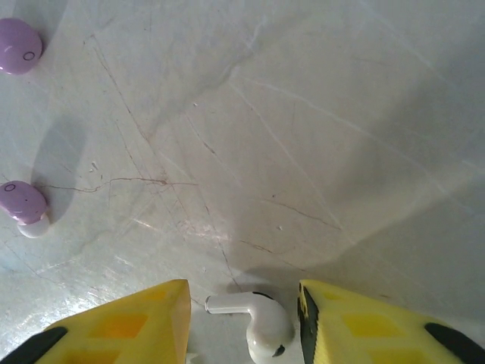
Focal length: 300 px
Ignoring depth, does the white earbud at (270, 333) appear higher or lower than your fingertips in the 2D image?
lower
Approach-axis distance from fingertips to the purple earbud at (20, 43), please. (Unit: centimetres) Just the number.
5.2
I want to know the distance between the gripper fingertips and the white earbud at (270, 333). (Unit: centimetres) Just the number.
1.4
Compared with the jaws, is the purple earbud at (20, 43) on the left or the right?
left
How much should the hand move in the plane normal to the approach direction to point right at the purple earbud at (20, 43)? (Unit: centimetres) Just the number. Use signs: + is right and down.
[-8.2, -7.0]
